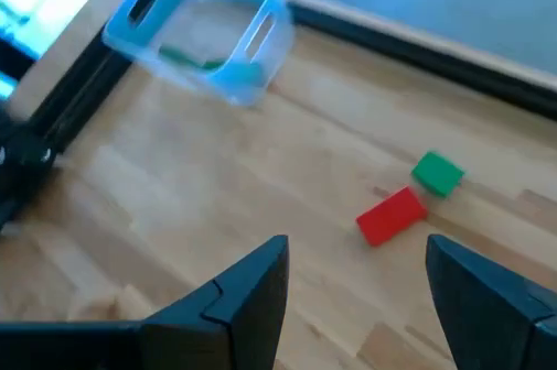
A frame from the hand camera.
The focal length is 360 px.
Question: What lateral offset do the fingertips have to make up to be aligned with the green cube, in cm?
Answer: 8.9 centimeters to the right

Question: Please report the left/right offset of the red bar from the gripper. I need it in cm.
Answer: 4.8 centimeters to the right

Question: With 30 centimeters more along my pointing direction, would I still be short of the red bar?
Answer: nope

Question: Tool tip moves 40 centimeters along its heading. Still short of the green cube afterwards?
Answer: nope

